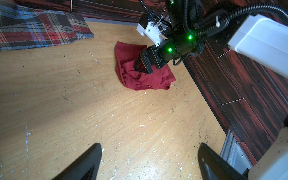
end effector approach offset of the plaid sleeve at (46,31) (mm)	247
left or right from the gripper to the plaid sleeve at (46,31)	left
